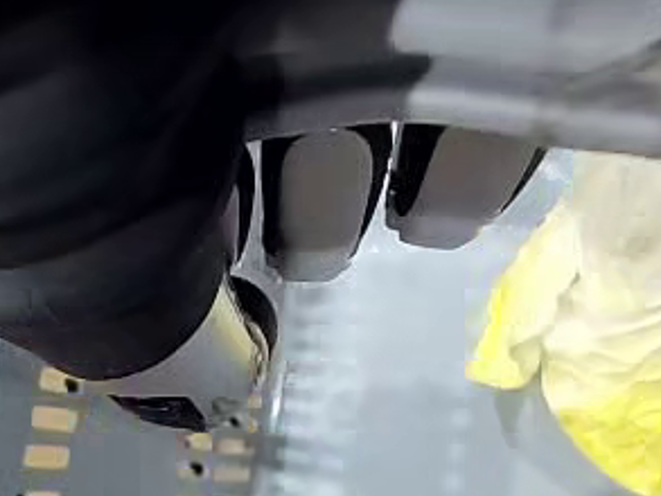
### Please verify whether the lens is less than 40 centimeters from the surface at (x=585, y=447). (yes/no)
Yes.

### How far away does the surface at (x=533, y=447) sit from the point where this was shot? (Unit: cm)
Depth: 31.4 centimeters.

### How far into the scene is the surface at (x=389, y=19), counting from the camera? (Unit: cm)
6.6 centimeters from the camera.

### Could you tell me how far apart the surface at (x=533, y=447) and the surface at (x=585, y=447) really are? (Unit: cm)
roughly 5.6 centimeters

